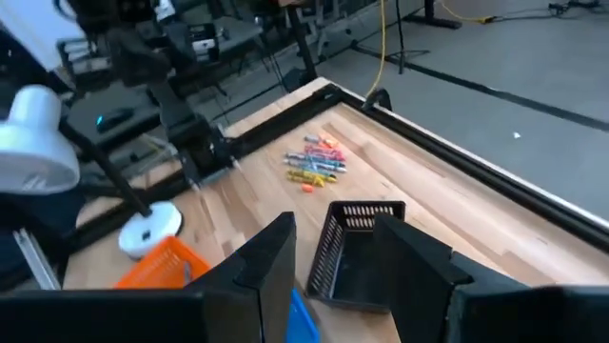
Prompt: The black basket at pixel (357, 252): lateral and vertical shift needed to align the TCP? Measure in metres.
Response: Right by 0.059 m, down by 0.219 m

